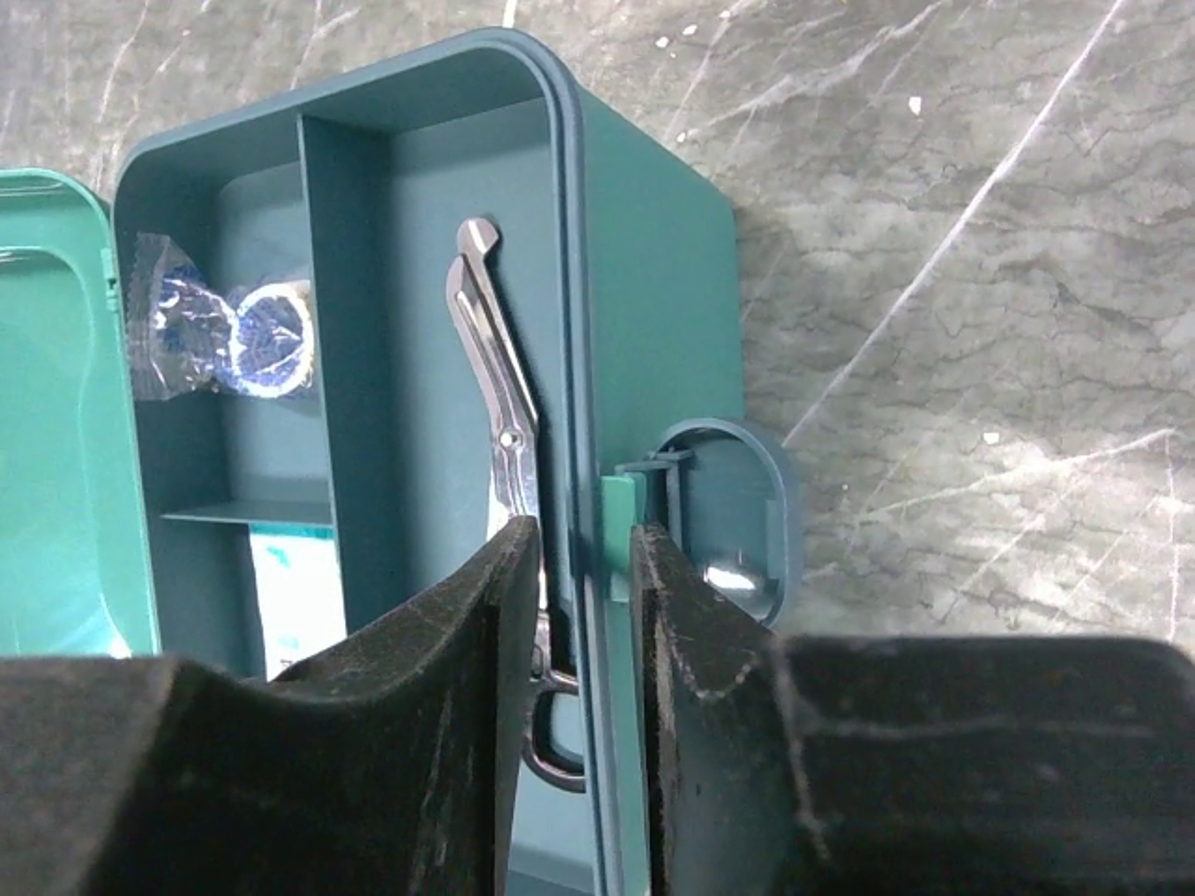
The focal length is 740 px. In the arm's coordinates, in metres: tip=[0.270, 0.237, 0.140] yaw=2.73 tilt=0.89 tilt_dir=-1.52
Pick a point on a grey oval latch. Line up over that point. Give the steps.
Grey oval latch: pixel (723, 486)
Going straight down, the gripper lands at: (596, 525)
Error right in the picture ≈ 0.021 m
Error up in the picture ≈ 0.008 m
Picture right, in the arm's axes = (cos(yaw), sin(yaw)) = (cos(2.73), sin(2.73)) = (-0.916, 0.400)
Picture up, in the arm's axes = (-sin(yaw), cos(yaw)) = (-0.400, -0.916)
Move = error right · picture right + error up · picture up = 0.021 · (-0.916, 0.400) + 0.008 · (-0.400, -0.916) = (-0.022, 0.001) m
New position = tip + move = (0.270, 0.237) + (-0.022, 0.001) = (0.248, 0.238) m
Length of the move = √((-0.022)² + 0.001²) = 0.022 m
Lined up already (within 0.02 m)? 0.022 ≥ 0.02, so no
